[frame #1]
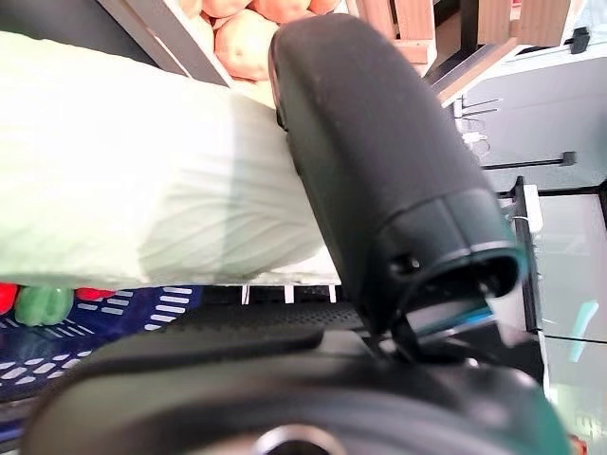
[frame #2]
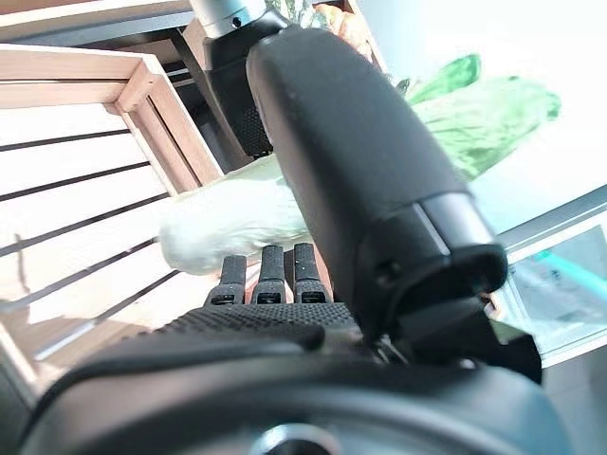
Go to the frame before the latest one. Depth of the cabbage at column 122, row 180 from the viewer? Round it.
10 cm
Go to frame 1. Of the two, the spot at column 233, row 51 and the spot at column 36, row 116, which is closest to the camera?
The spot at column 36, row 116
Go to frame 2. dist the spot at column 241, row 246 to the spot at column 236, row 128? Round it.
15 cm
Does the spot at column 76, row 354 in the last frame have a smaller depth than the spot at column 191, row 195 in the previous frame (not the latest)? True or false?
False
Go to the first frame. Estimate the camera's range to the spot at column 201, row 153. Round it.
10 cm
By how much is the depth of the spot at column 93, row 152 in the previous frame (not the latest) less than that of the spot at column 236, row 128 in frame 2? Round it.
17 cm
